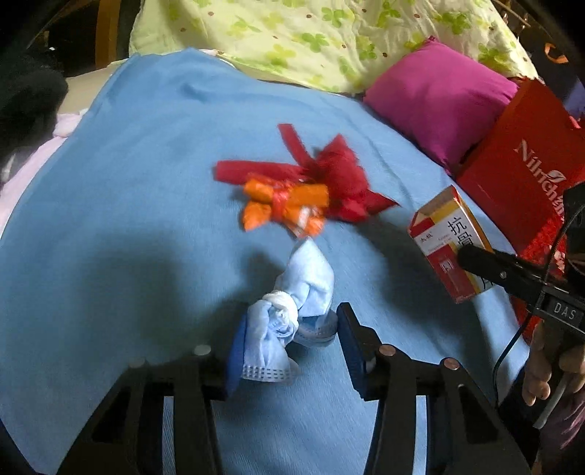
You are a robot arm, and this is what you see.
(1) From the camera's point of view, which is nearer: the box located at column 453, row 244 or the blue blanket located at column 128, row 219?
Solution: the box
(2) Estimate depth: the orange wrapper located at column 285, row 208. Give it in mm.
Solution: 171mm
(3) Is the spot at column 430, row 253 nearer to the camera than the magenta pillow located at column 438, row 95, or the other way round?
Solution: the spot at column 430, row 253
(4) So how far away from us is the crumpled light-blue face mask located at column 292, row 311 in this picture? Give it in mm.
Solution: 100mm
(5) How far are the blue blanket located at column 128, row 219 and the box located at column 453, row 244 from each other? Give it in mm.
Solution: 251mm
(6) From this vantage point, how far off is the spot at column 236, row 290? Give it in mm.
Solution: 142mm
